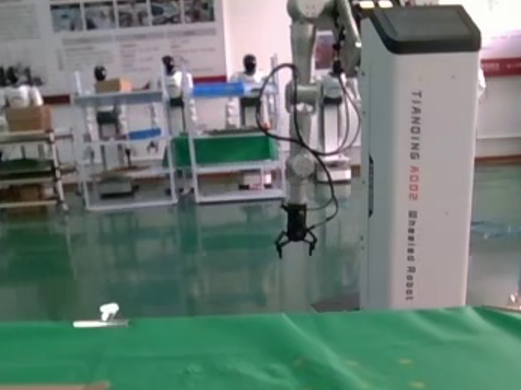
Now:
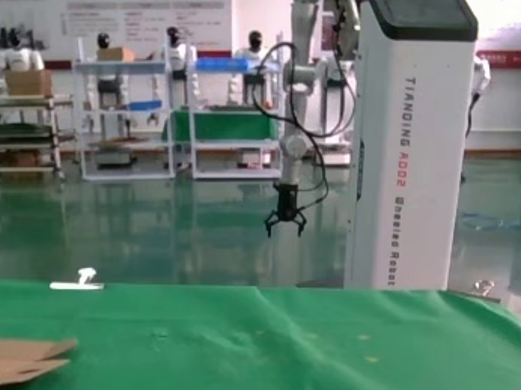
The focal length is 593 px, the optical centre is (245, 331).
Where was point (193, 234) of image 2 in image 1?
[199, 258]
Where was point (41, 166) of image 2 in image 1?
[44, 199]
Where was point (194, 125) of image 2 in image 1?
[195, 150]
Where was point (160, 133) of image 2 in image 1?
[160, 160]
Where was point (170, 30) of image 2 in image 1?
[166, 59]
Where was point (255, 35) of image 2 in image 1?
[249, 58]
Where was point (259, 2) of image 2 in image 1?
[252, 26]
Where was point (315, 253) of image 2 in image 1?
[322, 270]
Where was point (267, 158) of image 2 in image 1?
[268, 179]
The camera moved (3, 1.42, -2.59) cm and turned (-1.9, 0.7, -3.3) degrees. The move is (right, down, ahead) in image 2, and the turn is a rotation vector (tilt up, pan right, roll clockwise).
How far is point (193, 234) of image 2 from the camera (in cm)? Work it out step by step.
Match in image 1: (199, 258)
Lens distortion: small
With the camera's turn undone = (199, 258) rotated by (1.9, -0.7, 3.3) degrees = (196, 235)
Disparity in x = 196 − 193 = 3 px, too small to triangulate
Depth by eye ≈ 409.9 cm
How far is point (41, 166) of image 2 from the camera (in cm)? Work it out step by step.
Match in image 1: (44, 199)
Lens distortion: small
With the camera's turn undone = (44, 199) rotated by (1.9, -0.7, 3.3) degrees = (43, 166)
Disparity in x = 43 − 41 = 2 px, too small to triangulate
Depth by eye ≈ 597.8 cm
